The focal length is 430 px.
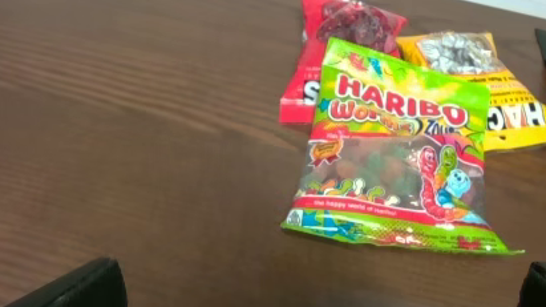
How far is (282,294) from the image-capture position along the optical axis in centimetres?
24.8

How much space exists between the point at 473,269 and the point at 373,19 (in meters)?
0.240

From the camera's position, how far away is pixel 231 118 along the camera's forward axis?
1.135ft

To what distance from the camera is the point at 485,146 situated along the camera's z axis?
0.331 m

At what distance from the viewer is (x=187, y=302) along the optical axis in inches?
9.52

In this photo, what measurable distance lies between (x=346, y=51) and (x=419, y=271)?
0.182m

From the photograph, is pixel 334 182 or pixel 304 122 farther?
pixel 304 122

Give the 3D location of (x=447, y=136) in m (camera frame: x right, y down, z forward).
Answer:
(0.130, -0.013, 0.311)

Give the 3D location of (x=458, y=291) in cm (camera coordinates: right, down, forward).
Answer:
(11.3, 8.4, 25.6)

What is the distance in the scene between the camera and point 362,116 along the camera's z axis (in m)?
0.317

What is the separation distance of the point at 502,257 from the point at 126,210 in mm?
245

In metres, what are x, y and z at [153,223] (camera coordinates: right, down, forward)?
(-0.072, 0.042, 0.274)

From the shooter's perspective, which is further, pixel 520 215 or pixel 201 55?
pixel 201 55

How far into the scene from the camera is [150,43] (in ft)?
1.337

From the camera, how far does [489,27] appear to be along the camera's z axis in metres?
0.502

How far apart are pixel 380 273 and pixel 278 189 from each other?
0.287 ft

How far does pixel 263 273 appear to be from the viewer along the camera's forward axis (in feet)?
0.843

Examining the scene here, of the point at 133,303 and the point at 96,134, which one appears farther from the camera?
the point at 96,134

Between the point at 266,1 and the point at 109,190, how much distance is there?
0.295m

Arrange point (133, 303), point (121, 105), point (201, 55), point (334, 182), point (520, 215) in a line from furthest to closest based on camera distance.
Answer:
point (201, 55) → point (121, 105) → point (520, 215) → point (334, 182) → point (133, 303)

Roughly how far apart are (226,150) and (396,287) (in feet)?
0.493

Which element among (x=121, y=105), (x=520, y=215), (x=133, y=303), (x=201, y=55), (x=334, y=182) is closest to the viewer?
(x=133, y=303)

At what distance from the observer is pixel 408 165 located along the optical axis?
291 millimetres
